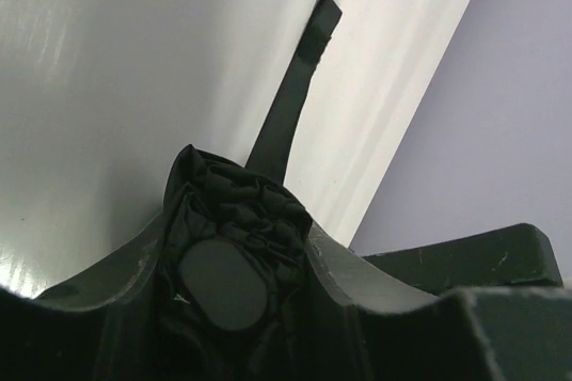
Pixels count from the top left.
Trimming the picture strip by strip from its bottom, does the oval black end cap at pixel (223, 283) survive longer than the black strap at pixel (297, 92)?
No

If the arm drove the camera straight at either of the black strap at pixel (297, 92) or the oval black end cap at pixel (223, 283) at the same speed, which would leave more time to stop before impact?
The black strap

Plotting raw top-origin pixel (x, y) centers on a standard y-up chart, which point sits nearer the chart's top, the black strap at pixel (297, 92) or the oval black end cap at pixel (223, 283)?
The oval black end cap

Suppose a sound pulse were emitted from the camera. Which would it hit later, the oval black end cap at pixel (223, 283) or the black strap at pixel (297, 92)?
The black strap

